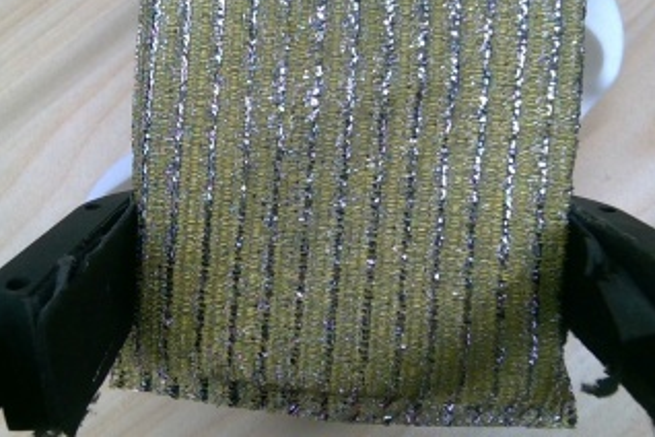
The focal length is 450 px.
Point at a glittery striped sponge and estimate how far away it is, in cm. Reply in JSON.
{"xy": [355, 118], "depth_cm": 7.8}
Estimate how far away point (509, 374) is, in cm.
7.7
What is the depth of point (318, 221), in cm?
7.9
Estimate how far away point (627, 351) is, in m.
0.064
